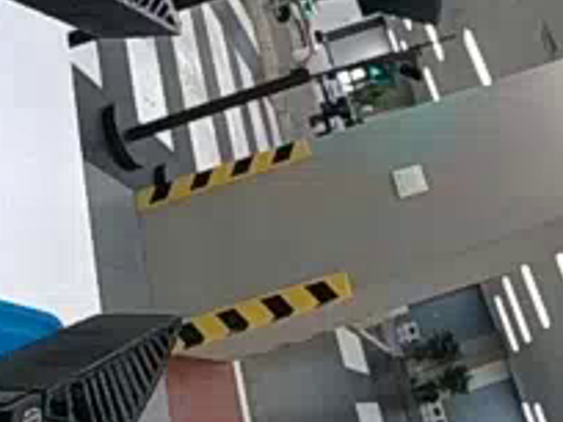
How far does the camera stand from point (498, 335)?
9.722 meters

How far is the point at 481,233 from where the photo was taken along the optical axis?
2307 millimetres

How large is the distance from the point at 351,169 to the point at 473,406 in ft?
28.580

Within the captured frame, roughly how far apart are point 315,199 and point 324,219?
9.6cm

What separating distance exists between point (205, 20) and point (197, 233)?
315.3 centimetres

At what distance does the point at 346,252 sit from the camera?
244.4 cm

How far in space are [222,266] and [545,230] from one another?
1344 mm

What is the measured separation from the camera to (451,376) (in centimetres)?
988.7

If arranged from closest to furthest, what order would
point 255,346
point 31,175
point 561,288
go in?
point 31,175 < point 255,346 < point 561,288

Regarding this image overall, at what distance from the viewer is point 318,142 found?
8.670 feet

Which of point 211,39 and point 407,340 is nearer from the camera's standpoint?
point 211,39

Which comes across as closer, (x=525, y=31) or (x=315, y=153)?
(x=315, y=153)

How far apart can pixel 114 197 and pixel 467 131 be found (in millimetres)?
1491

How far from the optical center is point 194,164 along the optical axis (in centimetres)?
376.0

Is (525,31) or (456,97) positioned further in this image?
(525,31)

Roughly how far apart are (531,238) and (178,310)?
4.892 ft

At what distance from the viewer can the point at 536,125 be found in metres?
2.379

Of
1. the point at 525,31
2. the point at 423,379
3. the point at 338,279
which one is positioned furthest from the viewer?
the point at 423,379

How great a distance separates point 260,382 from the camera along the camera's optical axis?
372.3 cm

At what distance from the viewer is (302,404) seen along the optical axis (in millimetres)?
4481

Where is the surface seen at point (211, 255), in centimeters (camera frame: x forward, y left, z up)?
(260.8, 27.9, -18.0)

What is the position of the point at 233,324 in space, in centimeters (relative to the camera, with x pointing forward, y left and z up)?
(251.2, 18.0, -45.0)

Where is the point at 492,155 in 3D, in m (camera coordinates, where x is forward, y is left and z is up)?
(2.395, -0.881, 0.229)
